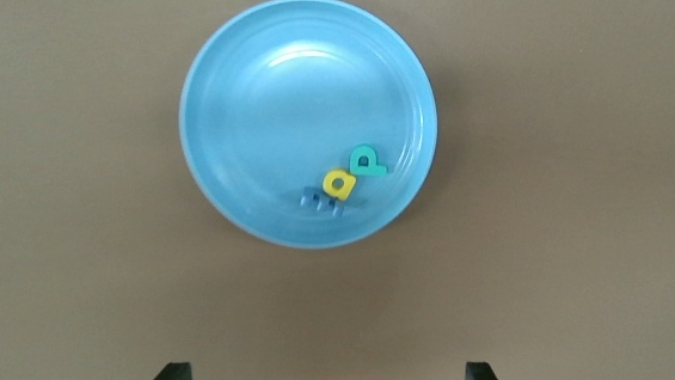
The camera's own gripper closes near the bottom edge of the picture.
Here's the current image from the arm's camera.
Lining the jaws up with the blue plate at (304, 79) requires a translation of 3 centimeters left and 14 centimeters up.
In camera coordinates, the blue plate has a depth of 36 centimeters.
